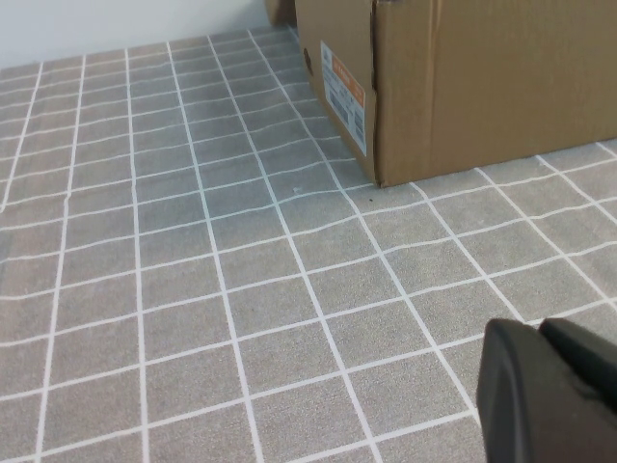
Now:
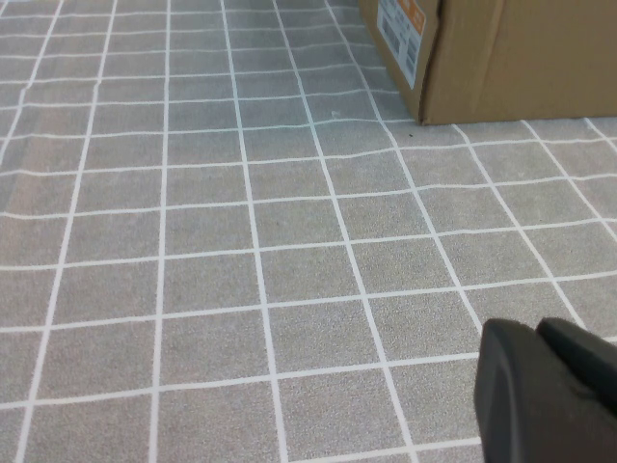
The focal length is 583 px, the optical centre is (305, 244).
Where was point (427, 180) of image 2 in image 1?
[392, 242]
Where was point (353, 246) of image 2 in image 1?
[328, 321]
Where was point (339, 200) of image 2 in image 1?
[310, 276]
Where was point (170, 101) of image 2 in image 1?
[138, 203]
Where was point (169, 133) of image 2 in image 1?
[140, 235]
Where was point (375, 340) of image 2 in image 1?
[359, 415]
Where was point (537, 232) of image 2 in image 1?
[503, 278]
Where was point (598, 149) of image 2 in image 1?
[552, 184]
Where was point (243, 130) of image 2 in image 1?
[211, 220]
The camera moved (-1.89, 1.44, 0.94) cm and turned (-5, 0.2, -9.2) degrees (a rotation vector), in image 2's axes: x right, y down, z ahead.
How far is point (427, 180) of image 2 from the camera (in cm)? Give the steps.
Match in image 1: (392, 242)
Lens distortion: small
With the camera's turn undone = (392, 242) rotated by (5, -0.2, 9.2) degrees = (393, 205)
Shift in x = 393 − 427 = -34 px
Pixels from centre = 393 − 305 = 88 px
Depth = (focal length × move right − pixels from centre × move ahead) / shift = (583 × (-1.89) − 88 × 0.94) / (-34) = (-1101.87 − 82.72) / (-34) = -1184.59 / (-34) = 34.8 cm
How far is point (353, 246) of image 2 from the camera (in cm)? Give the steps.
Match in image 1: (328, 321)
Lens distortion: small
With the camera's turn undone = (328, 321) rotated by (5, -0.2, 9.2) degrees = (317, 272)
Shift in x = 317 − 353 = -36 px
Pixels from centre = 317 − 305 = 12 px
Depth = (focal length × move right − pixels from centre × move ahead) / shift = (583 × (-1.89) − 12 × 0.94) / (-36) = (-1101.87 − 11.28) / (-36) = -1113.15 / (-36) = 30.9 cm
